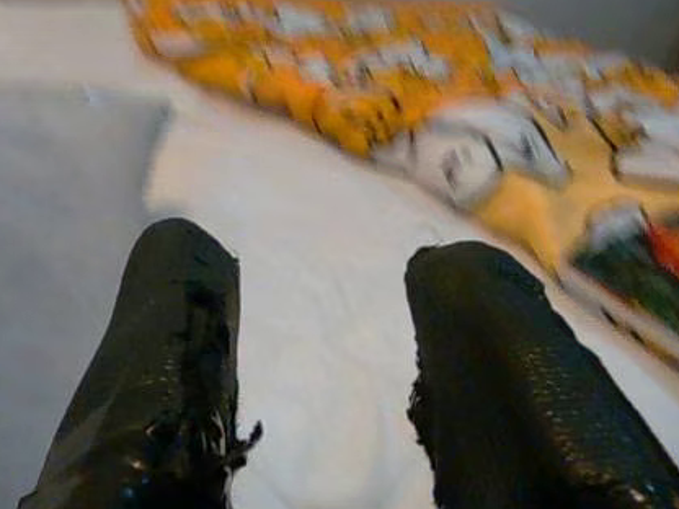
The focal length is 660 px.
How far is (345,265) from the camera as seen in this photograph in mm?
558

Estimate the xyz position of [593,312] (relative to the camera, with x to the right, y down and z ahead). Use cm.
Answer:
(19.4, 4.4, 54.6)

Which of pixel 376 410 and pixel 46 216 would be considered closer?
pixel 46 216

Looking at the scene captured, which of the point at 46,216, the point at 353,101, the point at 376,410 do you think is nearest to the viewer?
the point at 46,216

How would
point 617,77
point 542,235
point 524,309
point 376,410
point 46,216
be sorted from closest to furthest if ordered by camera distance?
1. point 524,309
2. point 46,216
3. point 376,410
4. point 542,235
5. point 617,77

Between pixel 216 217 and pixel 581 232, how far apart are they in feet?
1.052

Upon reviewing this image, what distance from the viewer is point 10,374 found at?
251 millimetres

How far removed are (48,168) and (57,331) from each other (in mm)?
109

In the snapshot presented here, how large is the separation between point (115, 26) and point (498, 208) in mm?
746

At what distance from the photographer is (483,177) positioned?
0.646 metres

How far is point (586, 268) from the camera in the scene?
56.5cm

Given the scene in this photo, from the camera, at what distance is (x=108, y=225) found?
0.345m

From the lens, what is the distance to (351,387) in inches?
17.44

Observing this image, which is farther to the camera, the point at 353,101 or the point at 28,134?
the point at 353,101

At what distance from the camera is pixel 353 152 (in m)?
0.743

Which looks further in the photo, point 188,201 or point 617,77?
point 617,77

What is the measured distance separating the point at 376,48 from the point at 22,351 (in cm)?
94.7

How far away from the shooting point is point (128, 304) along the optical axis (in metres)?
0.078

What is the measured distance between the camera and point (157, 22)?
1082 mm

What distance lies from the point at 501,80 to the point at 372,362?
0.694m

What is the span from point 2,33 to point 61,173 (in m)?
0.768

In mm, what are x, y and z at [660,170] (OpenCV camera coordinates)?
(324, -87, 713)

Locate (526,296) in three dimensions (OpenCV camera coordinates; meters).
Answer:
(0.022, 0.005, 0.084)
